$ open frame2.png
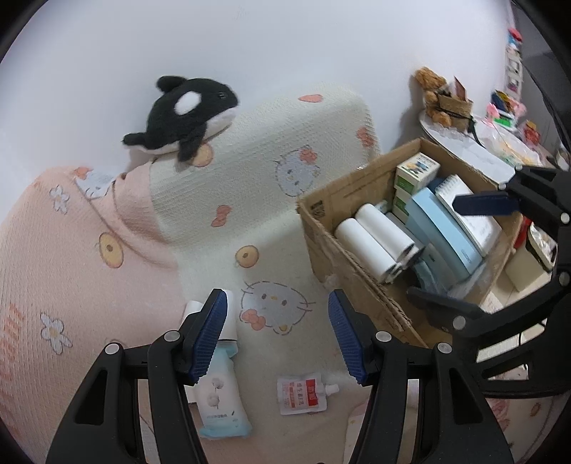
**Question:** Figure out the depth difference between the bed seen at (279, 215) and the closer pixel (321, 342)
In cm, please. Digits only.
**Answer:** 16.8

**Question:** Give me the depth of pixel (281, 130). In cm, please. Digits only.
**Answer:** 35.8

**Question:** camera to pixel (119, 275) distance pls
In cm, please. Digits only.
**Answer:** 30.9

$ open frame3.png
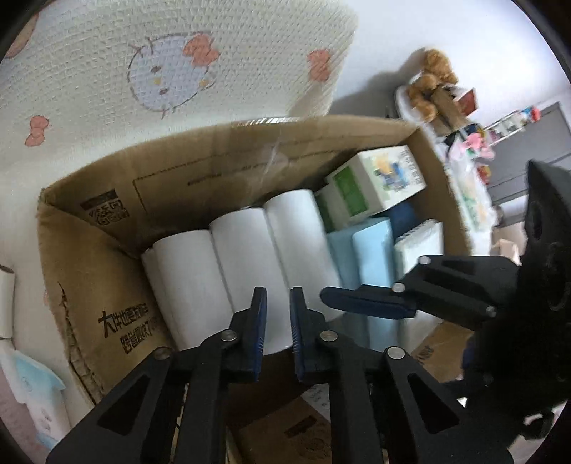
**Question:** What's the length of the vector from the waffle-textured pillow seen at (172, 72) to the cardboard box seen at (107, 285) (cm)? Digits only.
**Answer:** 23.1

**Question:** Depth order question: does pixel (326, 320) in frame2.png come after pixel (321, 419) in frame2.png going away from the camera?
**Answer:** Yes

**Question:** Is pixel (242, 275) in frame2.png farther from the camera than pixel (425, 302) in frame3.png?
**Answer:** Yes

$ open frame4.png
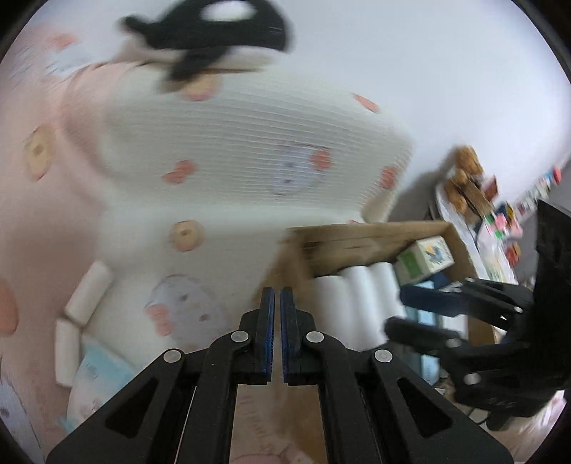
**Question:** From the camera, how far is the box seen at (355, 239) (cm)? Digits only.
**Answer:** 21.8

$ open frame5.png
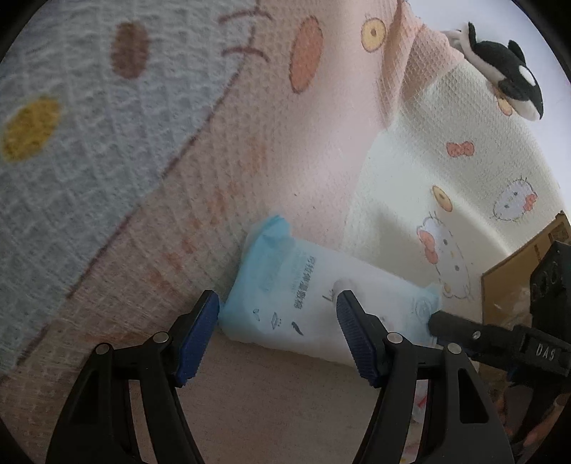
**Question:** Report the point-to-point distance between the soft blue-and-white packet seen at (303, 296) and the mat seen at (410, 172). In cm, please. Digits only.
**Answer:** 32.1

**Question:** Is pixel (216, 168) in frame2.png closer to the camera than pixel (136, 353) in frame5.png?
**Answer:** No

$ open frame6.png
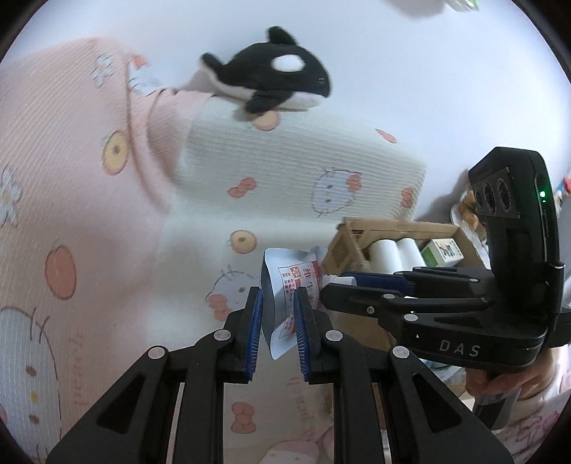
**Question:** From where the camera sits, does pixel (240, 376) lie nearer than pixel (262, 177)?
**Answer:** Yes

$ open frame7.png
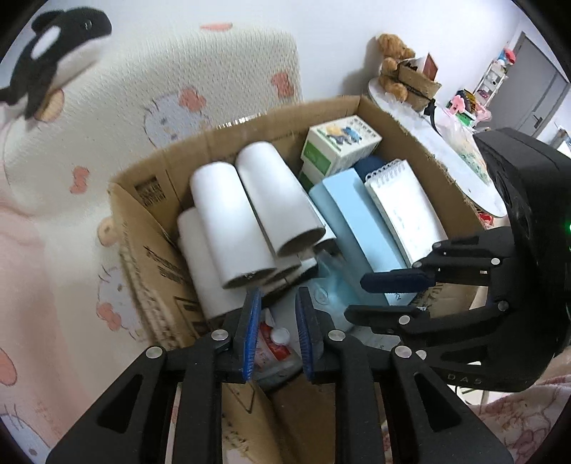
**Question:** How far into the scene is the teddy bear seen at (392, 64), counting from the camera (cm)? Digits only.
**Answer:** 44.9

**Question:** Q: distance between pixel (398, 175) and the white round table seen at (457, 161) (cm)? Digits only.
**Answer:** 48.1

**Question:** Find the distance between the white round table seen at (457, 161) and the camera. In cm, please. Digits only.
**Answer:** 45.8

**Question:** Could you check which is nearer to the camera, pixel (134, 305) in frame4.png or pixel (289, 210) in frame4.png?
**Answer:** pixel (134, 305) in frame4.png

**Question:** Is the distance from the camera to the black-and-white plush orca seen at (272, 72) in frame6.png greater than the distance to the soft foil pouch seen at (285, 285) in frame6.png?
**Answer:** Yes

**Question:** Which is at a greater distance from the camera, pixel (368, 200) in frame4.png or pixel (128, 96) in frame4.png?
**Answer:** pixel (368, 200) in frame4.png

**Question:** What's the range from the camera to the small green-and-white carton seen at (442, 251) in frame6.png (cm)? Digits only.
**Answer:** 30.2

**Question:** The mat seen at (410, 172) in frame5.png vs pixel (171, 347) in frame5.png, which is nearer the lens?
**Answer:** pixel (171, 347) in frame5.png

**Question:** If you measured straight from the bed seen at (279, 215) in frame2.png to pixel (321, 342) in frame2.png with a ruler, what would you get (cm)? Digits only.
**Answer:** 29.4

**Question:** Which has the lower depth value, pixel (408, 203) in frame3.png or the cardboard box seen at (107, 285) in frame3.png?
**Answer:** cardboard box seen at (107, 285) in frame3.png

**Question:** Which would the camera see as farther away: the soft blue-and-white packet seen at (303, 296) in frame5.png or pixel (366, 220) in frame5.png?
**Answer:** pixel (366, 220) in frame5.png

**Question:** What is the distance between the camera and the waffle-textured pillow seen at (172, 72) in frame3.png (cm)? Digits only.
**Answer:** 17.3

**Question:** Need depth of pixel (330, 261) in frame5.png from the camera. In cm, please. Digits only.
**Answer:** 14.9

